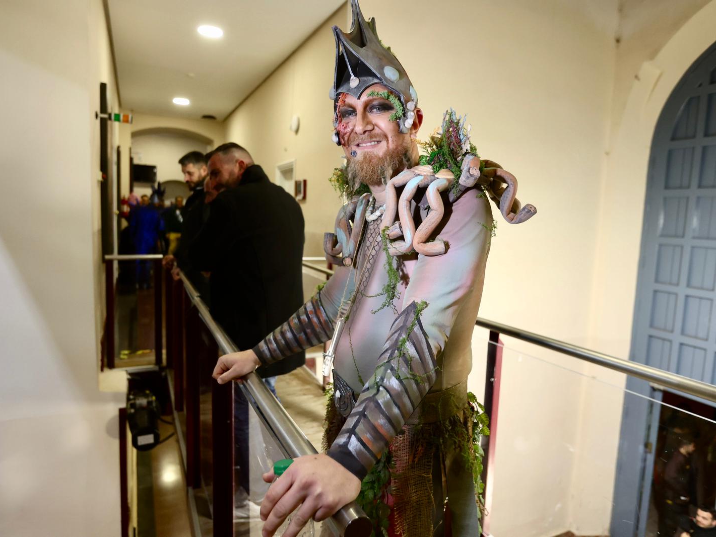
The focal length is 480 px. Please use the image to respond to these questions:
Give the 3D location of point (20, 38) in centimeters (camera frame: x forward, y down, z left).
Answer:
(221, -105, 154)

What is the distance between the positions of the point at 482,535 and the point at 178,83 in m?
5.99

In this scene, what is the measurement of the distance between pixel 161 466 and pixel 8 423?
1.11 meters

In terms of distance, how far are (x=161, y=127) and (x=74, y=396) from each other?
23.5 ft

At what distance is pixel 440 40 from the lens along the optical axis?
312 cm

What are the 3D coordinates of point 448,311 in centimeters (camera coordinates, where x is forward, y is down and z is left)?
(97, 9, -19)

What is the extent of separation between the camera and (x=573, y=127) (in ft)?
12.2

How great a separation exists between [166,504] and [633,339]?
3.61 meters

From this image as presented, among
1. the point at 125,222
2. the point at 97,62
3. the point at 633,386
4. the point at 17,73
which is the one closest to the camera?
the point at 17,73

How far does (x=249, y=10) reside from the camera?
11.7 ft

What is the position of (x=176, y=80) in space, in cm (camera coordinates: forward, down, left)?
(589, -230, 223)

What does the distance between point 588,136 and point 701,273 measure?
134cm

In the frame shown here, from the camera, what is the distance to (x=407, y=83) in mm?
1179

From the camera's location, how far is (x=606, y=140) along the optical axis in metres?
3.90

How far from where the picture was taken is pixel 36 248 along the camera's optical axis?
94.0 inches

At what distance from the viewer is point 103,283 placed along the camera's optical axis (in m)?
3.46

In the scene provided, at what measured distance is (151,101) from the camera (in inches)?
284

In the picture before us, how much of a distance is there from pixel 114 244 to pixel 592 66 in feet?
15.2

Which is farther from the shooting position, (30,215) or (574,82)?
(574,82)

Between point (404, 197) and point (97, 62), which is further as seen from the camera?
point (97, 62)

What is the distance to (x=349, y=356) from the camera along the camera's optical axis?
1188 mm

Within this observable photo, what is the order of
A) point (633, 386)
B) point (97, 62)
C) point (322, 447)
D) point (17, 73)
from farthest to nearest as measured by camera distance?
1. point (633, 386)
2. point (97, 62)
3. point (17, 73)
4. point (322, 447)

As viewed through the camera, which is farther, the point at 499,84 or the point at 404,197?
the point at 499,84
